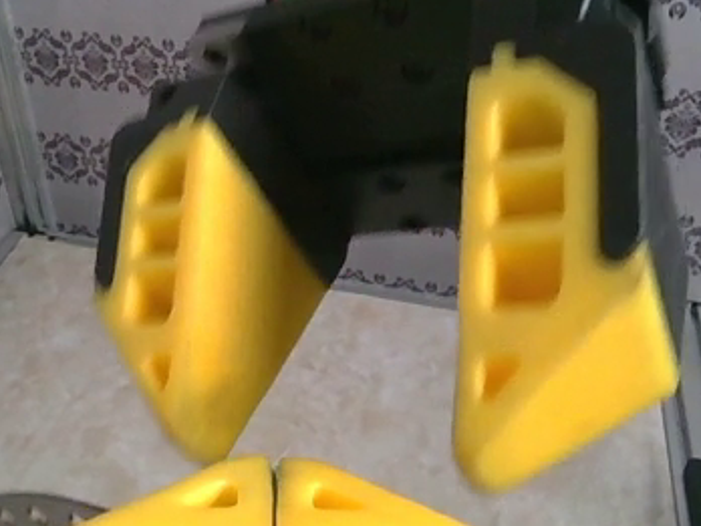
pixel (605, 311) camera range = 11.0 centimetres
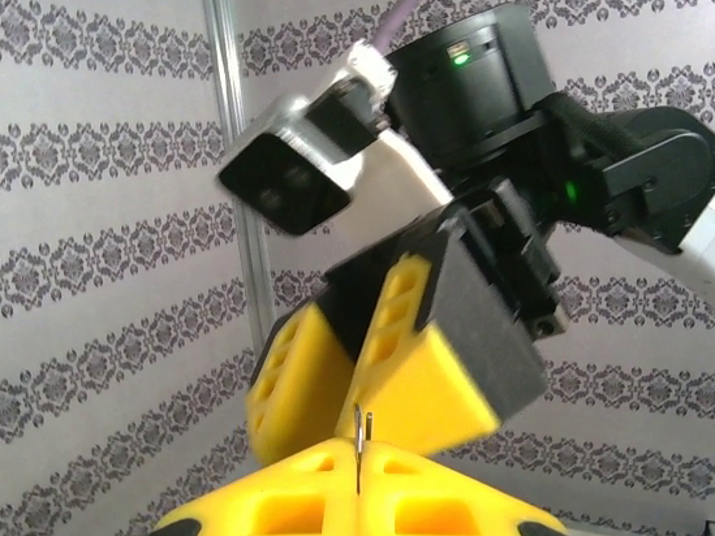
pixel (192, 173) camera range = 81.3 centimetres
